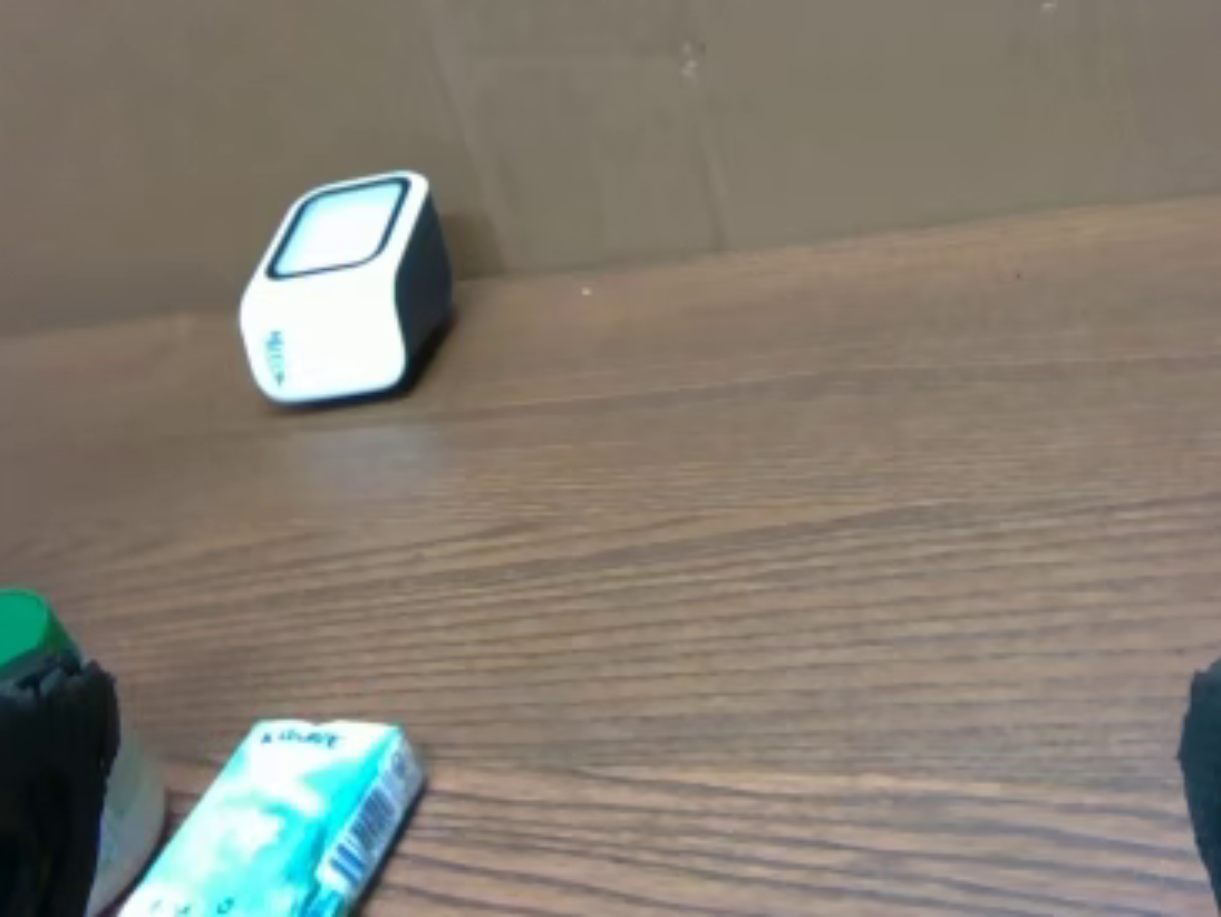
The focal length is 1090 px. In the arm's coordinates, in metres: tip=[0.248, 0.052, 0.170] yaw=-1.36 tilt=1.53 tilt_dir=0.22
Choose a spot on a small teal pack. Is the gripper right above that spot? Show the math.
Small teal pack: at (289, 831)
Going straight down, the gripper lands: below the image
Gap right in the image ≈ -0.143 m
Gap up in the image ≈ 0.130 m
Image right, in the arm's axes = (cos(yaw), sin(yaw)) = (cos(-1.36), sin(-1.36)) = (0.209, -0.978)
Image up, in the arm's axes = (-sin(yaw), cos(yaw)) = (0.978, 0.209)
Move = gap right * image right + gap up * image up = -0.143 * (0.209, -0.978) + 0.130 * (0.978, 0.209) = (0.097, 0.167) m
New position = tip + move = (0.248, 0.052) + (0.097, 0.167) = (0.345, 0.219) m
Distance to move = sqrt(0.097^2 + 0.167^2) = 0.193 m
Lined up (within 0.02 m)? 0.193 >= 0.02, so no
